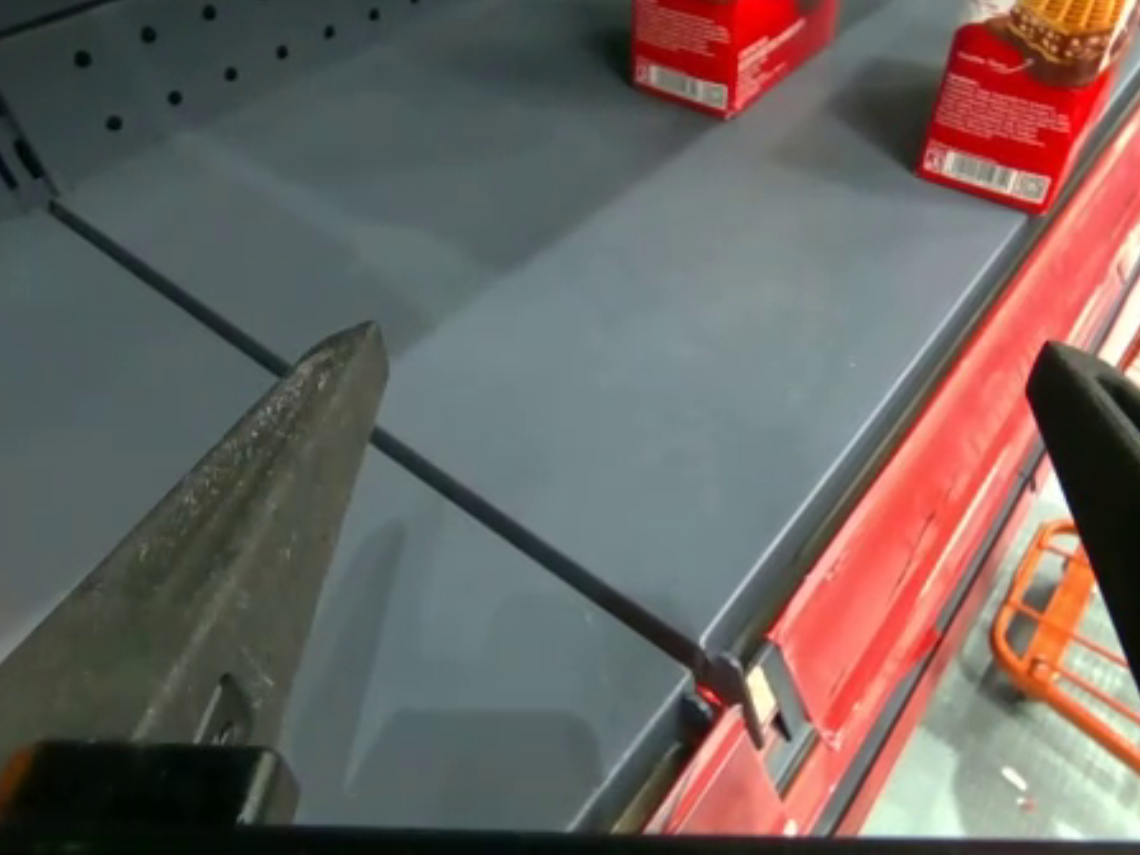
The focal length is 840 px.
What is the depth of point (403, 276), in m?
0.249
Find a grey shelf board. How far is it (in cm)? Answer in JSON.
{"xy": [673, 291], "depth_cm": 24.8}
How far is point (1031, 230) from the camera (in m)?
0.293
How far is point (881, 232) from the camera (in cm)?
27.8
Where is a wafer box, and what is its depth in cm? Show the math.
Position in the image: (1057, 1)
Opposite edges: (962, 28), (1113, 82)
Size in the image = √((1113 - 962)² + (82 - 28)²) = 160 px
True size ≈ 5.1 cm
Distance = focal length · true size / size in the image = 840 · 5.1 / 160 = 26.8 cm
